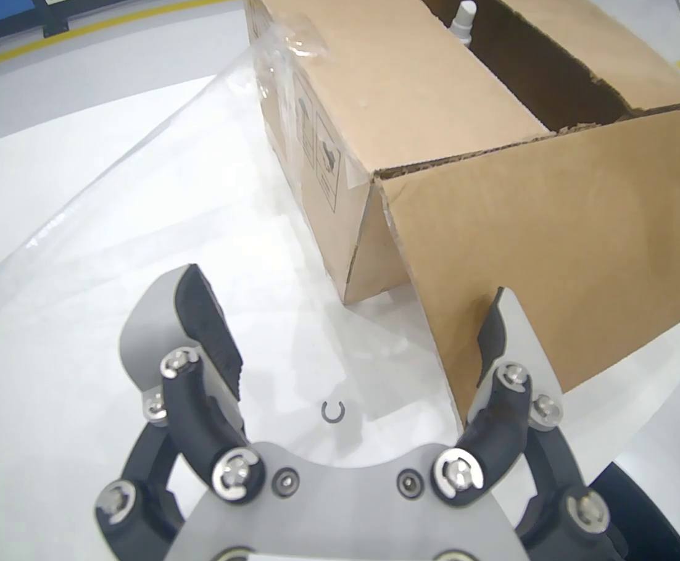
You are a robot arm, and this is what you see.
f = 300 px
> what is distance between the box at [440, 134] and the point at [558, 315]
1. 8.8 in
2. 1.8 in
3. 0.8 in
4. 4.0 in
4.
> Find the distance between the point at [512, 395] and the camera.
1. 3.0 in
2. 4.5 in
1.
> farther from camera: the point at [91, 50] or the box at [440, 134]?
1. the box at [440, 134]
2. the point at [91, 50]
2.
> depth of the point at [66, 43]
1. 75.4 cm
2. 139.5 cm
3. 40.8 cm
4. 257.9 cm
2.
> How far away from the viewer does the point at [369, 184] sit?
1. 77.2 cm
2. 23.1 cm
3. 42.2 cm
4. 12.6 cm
4.
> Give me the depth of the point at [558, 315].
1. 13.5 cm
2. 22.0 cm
1.
